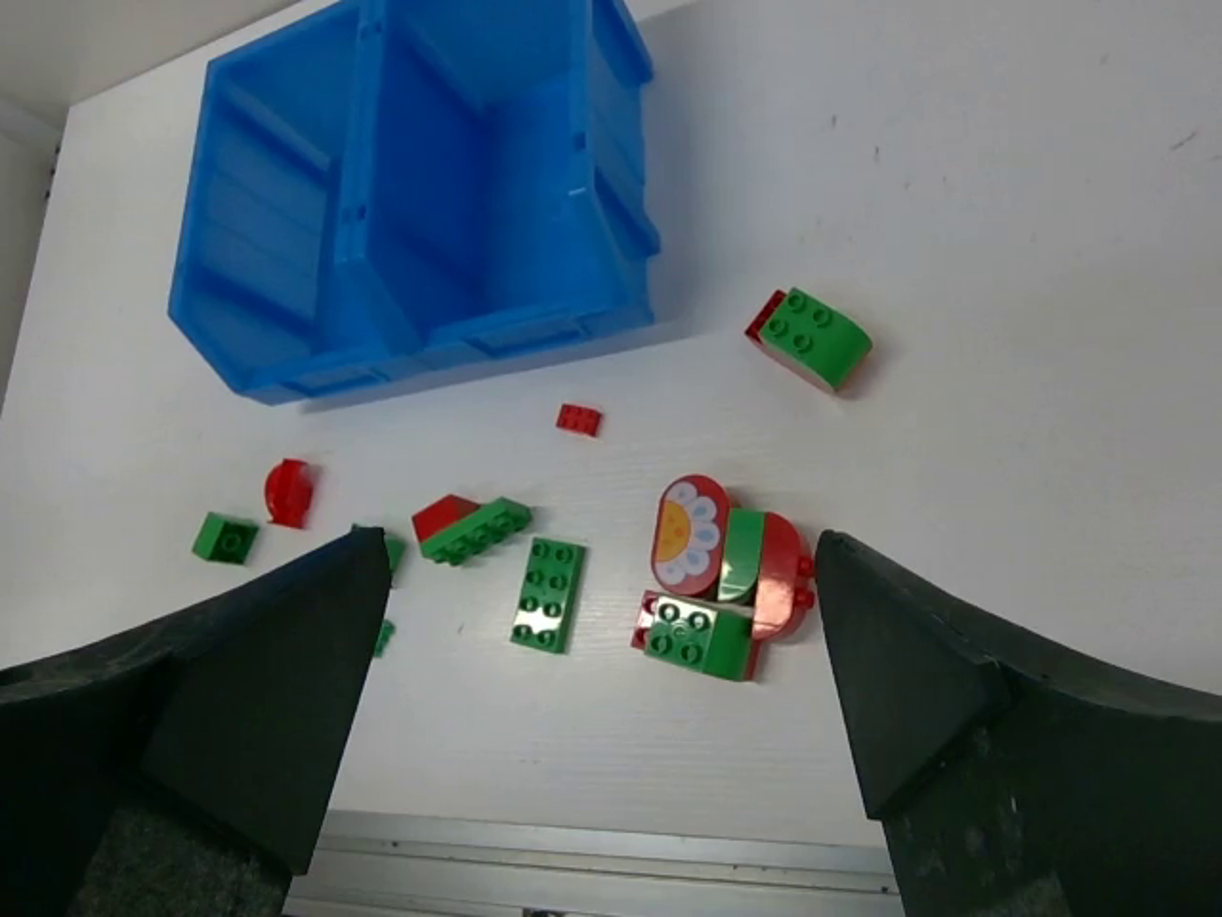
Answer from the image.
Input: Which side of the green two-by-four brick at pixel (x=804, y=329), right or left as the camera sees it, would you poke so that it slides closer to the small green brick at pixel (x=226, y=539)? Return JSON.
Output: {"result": "right"}
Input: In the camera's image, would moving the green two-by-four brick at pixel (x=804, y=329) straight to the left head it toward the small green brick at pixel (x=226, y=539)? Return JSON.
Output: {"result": "yes"}
